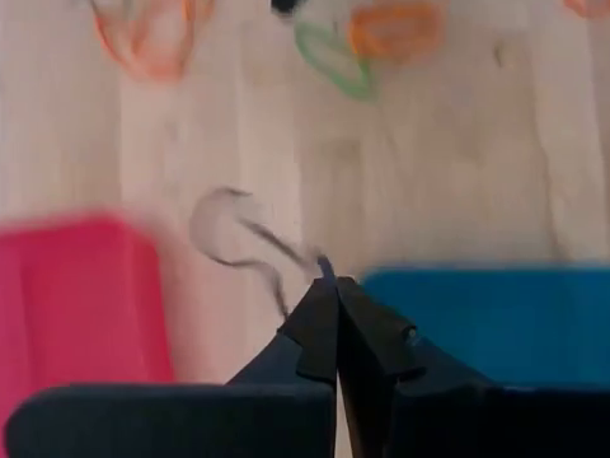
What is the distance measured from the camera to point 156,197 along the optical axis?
1.048ft

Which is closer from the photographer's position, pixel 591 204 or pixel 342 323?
pixel 342 323

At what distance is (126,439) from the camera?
0.04 meters

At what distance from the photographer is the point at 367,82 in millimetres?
328

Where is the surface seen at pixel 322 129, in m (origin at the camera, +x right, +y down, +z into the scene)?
(0.013, -0.078, 0.324)

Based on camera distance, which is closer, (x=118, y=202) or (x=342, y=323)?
(x=342, y=323)

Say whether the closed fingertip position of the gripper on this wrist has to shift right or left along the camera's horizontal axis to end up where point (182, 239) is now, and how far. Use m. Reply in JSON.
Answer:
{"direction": "left", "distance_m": 0.103}

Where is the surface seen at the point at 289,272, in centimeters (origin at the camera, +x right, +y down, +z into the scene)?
(-1.2, 3.4, 31.6)

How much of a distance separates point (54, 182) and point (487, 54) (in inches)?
14.09

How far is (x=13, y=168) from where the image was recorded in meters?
0.32

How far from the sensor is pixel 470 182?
1.054 feet

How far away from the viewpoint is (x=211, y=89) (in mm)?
327

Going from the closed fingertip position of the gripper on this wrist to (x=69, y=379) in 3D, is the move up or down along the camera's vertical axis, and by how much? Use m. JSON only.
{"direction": "down", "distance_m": 0.095}

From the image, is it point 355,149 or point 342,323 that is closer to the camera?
point 342,323

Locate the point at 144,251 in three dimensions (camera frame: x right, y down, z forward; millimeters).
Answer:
(-124, 17, 315)

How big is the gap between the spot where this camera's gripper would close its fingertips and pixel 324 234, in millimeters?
209

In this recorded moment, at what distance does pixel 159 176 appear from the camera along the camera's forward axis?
321mm

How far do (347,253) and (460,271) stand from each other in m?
0.09

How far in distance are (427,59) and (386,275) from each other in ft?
0.57

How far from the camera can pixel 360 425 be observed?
0.08 m

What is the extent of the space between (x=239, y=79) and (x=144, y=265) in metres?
0.16

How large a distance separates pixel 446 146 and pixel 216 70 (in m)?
0.19

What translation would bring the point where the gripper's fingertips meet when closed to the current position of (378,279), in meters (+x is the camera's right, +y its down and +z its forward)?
(0.047, 0.018, 0.205)

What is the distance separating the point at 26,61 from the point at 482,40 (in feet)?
1.20

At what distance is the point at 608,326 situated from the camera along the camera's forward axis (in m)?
0.31
